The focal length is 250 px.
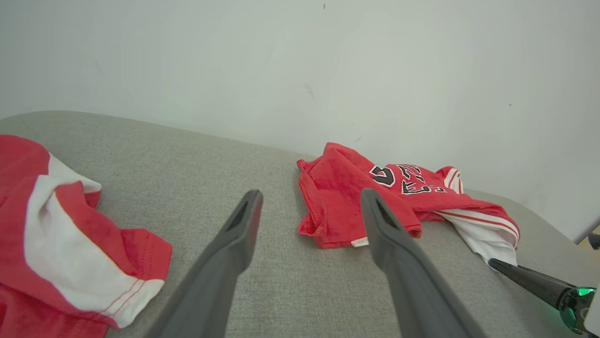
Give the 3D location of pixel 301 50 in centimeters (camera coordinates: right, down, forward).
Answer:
(0.2, -24.1, 50.0)

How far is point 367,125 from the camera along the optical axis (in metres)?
0.612

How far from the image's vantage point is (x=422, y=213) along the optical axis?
1.052ft

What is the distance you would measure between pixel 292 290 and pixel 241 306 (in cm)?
4.0

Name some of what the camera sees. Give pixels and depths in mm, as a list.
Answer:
- garment [346,201]: 270 mm

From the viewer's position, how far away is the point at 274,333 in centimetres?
16.6

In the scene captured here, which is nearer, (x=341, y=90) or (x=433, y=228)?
(x=433, y=228)

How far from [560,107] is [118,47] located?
1096 mm

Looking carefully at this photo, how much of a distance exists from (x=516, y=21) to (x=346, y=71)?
0.405 meters

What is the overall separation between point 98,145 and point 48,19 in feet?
1.133

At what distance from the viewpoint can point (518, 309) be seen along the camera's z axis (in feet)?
0.816

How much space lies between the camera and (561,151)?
0.742 metres

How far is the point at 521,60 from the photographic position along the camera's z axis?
0.569 meters

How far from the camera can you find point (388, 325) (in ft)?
0.635

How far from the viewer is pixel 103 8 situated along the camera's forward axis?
16.48 inches

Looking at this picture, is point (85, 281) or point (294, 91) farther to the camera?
point (294, 91)

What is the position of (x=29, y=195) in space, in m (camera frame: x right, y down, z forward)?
(-0.169, 0.017, 0.150)

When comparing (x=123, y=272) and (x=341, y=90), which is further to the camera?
(x=341, y=90)
